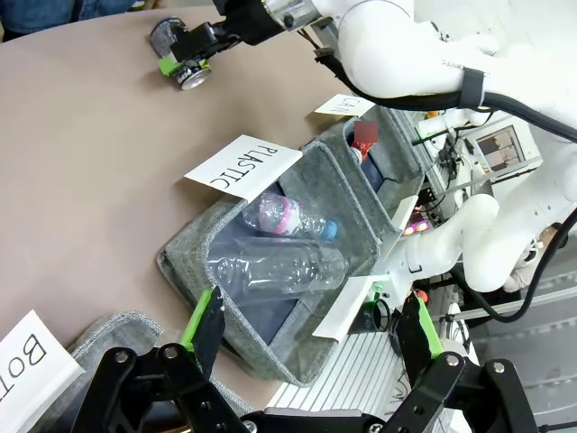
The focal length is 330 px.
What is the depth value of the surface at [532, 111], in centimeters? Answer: roughly 25.5 cm
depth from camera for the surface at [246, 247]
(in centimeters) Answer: roughly 45.0 cm
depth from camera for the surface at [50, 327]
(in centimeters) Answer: roughly 25.3 cm
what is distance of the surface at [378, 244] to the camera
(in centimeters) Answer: roughly 52.9 cm
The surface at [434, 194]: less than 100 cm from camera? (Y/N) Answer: N
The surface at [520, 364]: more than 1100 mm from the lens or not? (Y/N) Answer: Y
